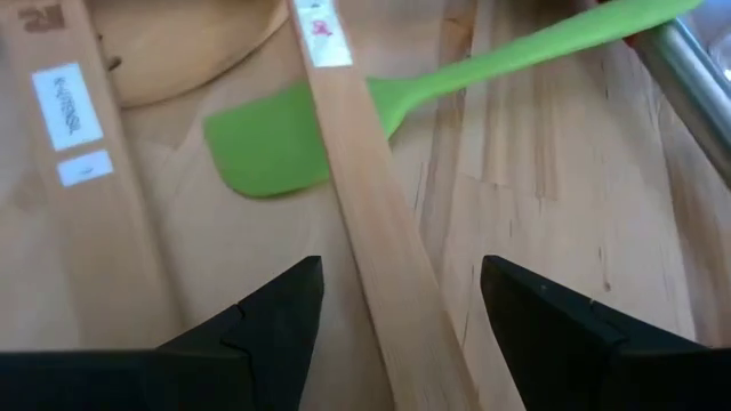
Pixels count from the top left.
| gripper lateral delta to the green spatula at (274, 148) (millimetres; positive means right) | -44 |
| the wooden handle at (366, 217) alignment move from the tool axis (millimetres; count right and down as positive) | [-13, -14] |
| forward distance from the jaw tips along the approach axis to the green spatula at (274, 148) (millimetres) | 27 |
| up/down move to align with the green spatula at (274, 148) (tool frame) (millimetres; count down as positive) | -30 |
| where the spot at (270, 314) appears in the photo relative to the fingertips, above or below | below |
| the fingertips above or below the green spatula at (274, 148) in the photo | below |
